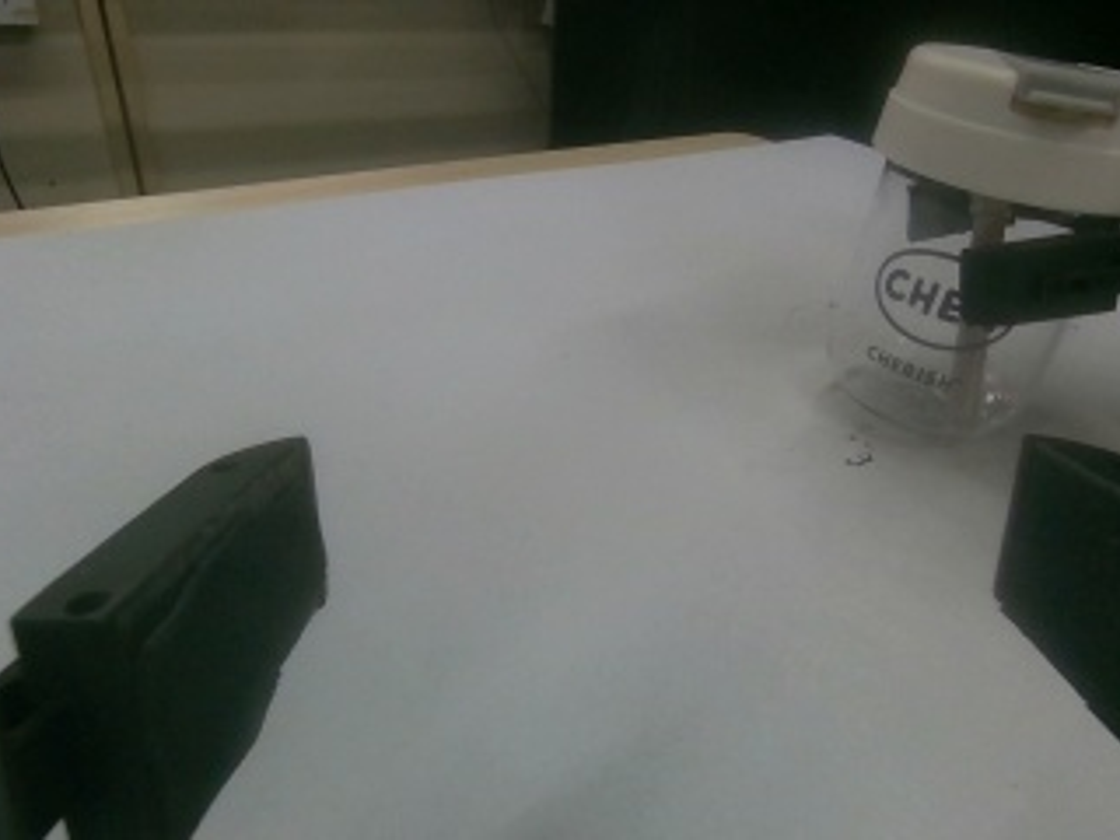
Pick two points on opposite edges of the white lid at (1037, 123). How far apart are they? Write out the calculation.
Physical span ≈ 3.4 cm
Opposite edges: (1024, 200), (1047, 66)
Apparent span = sqrt((1047 - 1024)^2 + (200 - 66)^2) = 136 px
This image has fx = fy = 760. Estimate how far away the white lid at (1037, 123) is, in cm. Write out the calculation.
Depth = focal length * physical span / apparent span = 760 * 3.4 / 136 = 19.0 cm
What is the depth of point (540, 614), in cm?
19.1
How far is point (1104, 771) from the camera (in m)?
0.169
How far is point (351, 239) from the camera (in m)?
0.373
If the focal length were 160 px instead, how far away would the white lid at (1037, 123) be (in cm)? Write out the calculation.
Depth = focal length * physical span / apparent span = 160 * 3.4 / 136 = 4.0 cm
